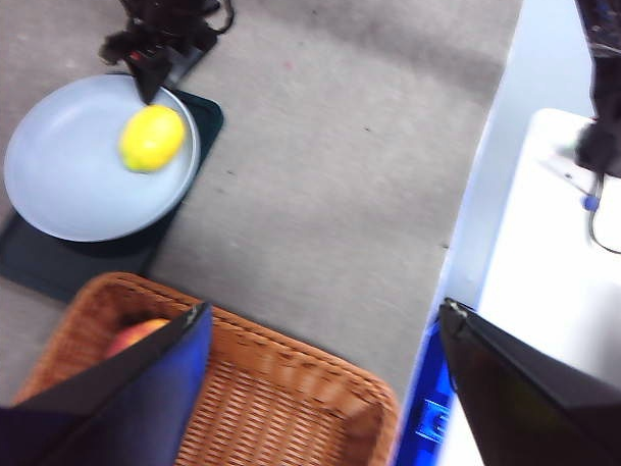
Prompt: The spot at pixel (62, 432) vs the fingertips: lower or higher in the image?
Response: lower

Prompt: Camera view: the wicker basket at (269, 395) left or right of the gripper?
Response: left

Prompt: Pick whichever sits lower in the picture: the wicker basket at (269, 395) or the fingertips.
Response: the wicker basket at (269, 395)

